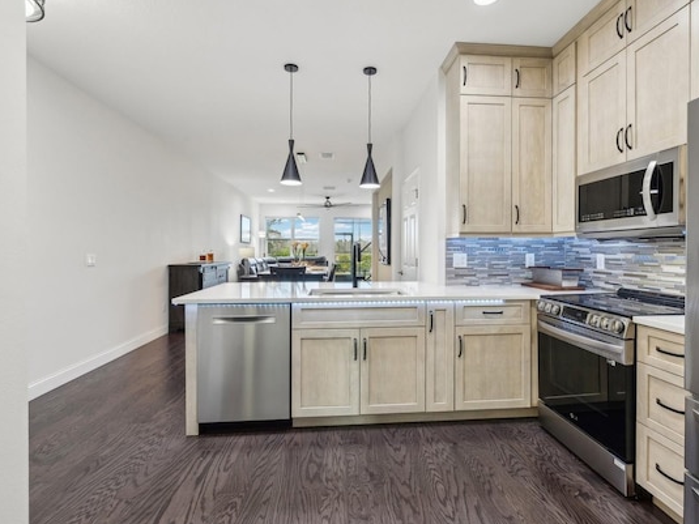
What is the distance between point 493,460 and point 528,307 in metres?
1.01

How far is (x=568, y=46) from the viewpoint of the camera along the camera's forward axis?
2.75 meters

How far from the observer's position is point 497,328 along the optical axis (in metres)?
2.65

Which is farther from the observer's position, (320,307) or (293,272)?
(293,272)

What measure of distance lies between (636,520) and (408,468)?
1.03 meters

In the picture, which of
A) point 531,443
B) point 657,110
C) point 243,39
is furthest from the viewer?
point 243,39

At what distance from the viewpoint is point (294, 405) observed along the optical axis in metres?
2.57

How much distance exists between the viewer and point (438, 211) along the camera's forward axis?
3249 millimetres

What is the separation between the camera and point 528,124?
2941 millimetres

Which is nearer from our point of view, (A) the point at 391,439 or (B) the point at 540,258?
(A) the point at 391,439

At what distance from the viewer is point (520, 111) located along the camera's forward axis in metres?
2.94

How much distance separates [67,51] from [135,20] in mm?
856

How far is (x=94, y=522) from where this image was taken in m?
1.76

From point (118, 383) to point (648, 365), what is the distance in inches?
151

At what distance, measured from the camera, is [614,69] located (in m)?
2.33

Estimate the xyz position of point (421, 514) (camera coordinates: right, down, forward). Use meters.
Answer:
(0.32, 1.12, 1.76)

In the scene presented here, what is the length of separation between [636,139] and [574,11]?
1.00 metres

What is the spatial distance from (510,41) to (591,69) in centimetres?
62

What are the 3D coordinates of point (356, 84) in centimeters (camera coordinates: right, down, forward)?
(6, -159, 357)

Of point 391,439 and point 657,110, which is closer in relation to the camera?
point 657,110

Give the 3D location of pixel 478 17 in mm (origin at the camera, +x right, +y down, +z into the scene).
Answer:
(842, -1585, 2572)

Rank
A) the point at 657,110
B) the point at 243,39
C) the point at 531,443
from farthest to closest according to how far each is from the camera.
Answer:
the point at 243,39 → the point at 531,443 → the point at 657,110

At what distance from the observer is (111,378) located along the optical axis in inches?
144
